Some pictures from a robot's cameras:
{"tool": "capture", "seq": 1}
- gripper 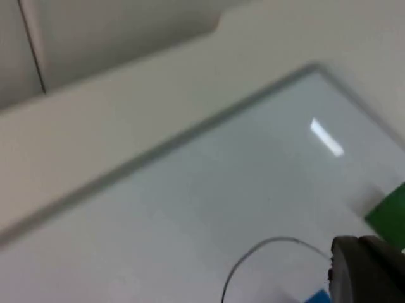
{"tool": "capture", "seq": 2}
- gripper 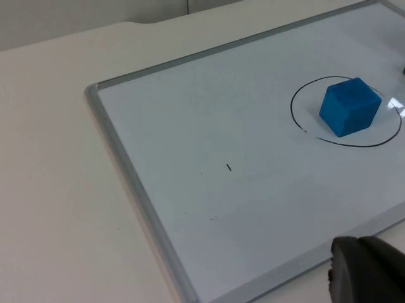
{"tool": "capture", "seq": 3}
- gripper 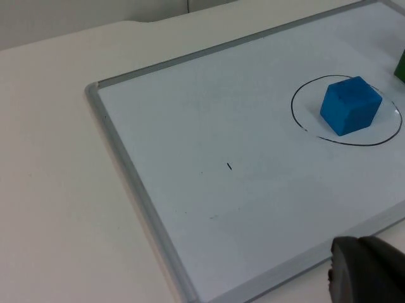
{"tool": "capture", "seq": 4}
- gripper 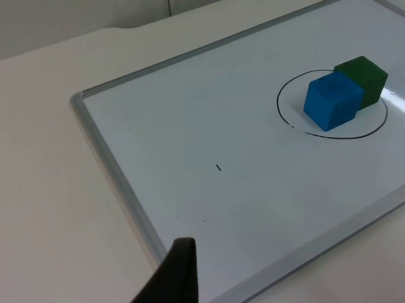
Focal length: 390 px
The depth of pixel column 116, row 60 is 65.3 centimetres.
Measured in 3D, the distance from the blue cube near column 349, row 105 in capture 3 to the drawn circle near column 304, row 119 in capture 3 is 7.1 centimetres.
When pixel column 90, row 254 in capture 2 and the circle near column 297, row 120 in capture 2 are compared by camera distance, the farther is the circle near column 297, row 120 in capture 2.
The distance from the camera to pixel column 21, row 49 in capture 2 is 67.0 centimetres.
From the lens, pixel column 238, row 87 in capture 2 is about 58.8 centimetres away.
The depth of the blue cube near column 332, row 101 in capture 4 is 48.1 centimetres.
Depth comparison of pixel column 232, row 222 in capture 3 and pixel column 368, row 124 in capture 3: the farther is pixel column 368, row 124 in capture 3.
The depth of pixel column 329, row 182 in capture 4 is 46.3 centimetres.
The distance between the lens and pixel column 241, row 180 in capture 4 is 47.2 centimetres.
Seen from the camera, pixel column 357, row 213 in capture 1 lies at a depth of 42.5 centimetres.
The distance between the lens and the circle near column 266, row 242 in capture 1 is 39.1 centimetres.
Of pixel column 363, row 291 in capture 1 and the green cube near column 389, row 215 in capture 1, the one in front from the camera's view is pixel column 363, row 291 in capture 1.
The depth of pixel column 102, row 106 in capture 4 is 57.6 centimetres.
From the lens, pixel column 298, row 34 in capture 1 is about 59.1 centimetres away.
